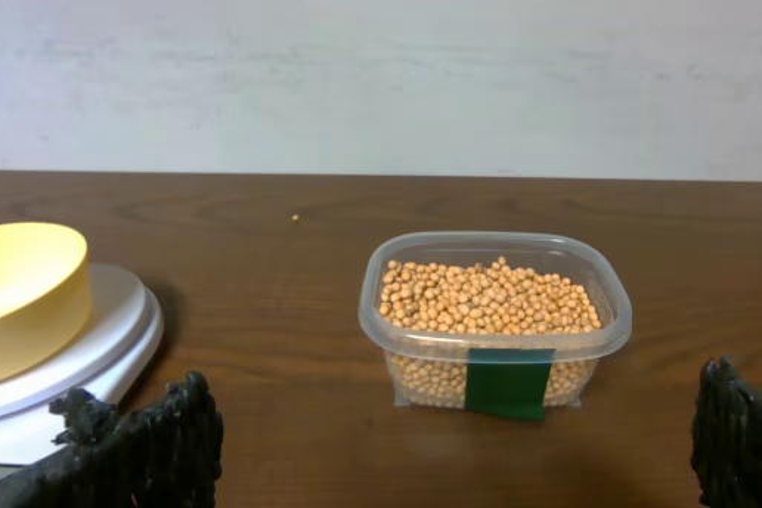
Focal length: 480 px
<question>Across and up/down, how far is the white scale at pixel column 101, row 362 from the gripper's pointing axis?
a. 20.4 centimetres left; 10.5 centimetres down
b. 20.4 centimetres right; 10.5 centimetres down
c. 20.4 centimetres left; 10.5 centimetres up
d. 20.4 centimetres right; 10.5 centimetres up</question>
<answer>a. 20.4 centimetres left; 10.5 centimetres down</answer>
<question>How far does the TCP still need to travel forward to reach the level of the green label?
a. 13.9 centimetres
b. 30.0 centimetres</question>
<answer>a. 13.9 centimetres</answer>
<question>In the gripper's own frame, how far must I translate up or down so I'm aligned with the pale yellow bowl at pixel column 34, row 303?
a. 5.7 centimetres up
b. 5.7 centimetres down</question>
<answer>b. 5.7 centimetres down</answer>
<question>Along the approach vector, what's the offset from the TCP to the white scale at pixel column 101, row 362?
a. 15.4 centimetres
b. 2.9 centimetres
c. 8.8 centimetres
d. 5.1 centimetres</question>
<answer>a. 15.4 centimetres</answer>
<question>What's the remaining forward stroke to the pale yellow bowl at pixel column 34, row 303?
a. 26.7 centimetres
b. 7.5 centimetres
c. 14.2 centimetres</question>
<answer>c. 14.2 centimetres</answer>
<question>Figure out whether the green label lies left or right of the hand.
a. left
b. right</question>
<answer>b. right</answer>
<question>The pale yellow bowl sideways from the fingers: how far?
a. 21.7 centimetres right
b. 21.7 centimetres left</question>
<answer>b. 21.7 centimetres left</answer>
